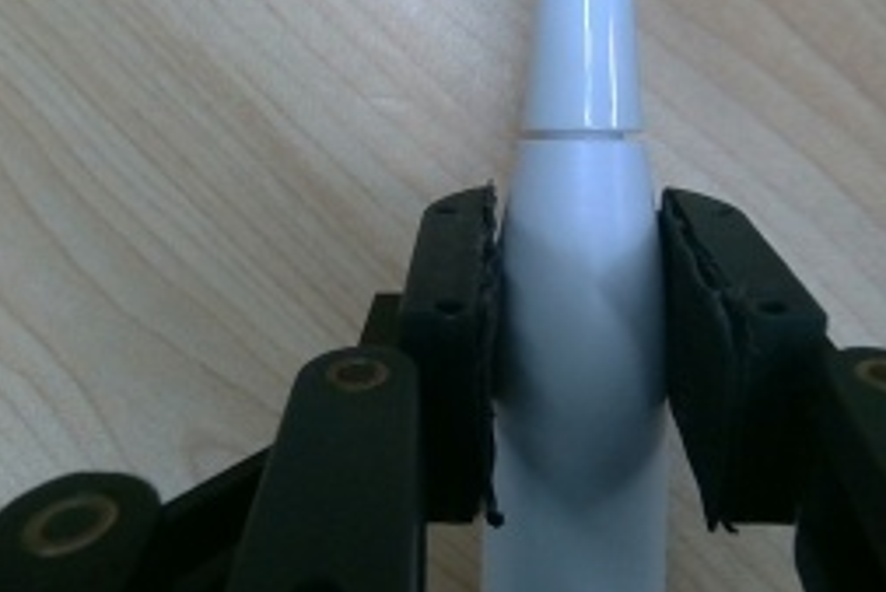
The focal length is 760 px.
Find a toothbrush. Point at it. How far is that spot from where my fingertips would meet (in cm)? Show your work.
Where the fingertips would meet: pixel (570, 247), depth ≈ 11.2 cm
Toothbrush: pixel (576, 555), depth ≈ 8.9 cm
Ahead = object depth - fingertip depth = 8.9 - 11.2 = -2.3 cm
Right of the fingertips ≈ -0.1 cm
Down from the fingertips ≈ 3.5 cm
Total distance = √(ahead² + right² + down²) = √((-2.3)² + (-0.1)² + 3.5²) = 4.2 cm
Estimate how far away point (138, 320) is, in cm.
12.2
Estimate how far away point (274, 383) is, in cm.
12.3
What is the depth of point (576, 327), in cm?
8.9
